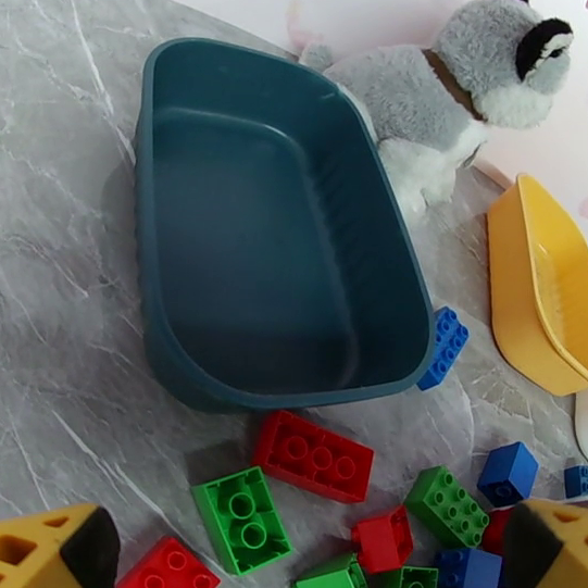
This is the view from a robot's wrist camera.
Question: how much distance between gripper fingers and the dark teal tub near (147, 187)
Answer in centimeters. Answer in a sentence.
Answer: Distance from the claw tips to the dark teal tub near (147, 187) is estimated at 16.6 centimeters.

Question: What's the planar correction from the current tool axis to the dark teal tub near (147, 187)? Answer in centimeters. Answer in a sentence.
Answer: The in-plane displacement from the gripper axis to the dark teal tub near (147, 187) amounts to 7.7 centimeters to the left and 4.4 centimeters up.

